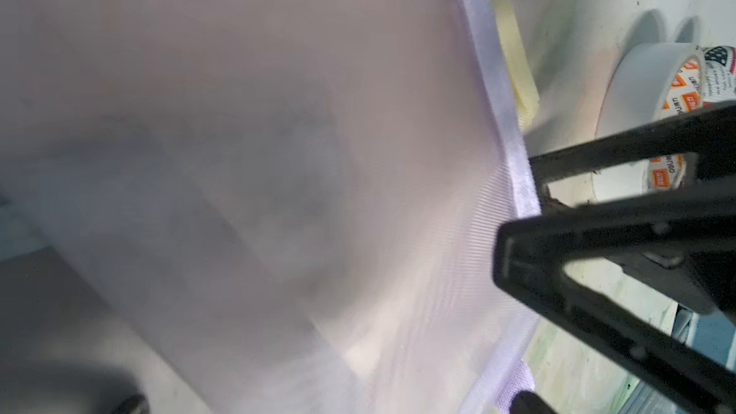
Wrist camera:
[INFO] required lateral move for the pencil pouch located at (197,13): Left
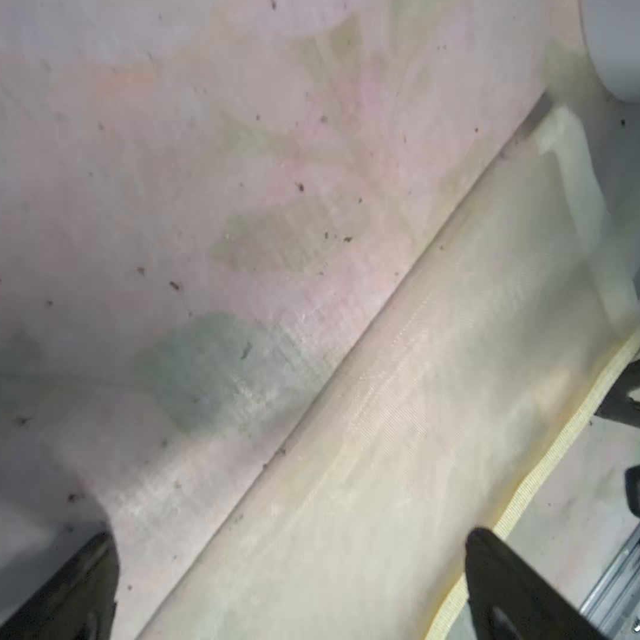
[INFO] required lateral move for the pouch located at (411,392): Right
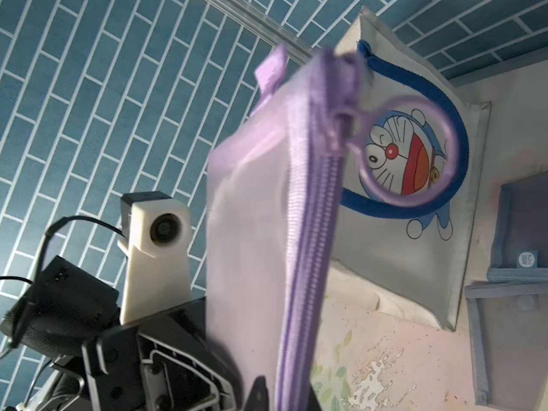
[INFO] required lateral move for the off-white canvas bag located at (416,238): Right
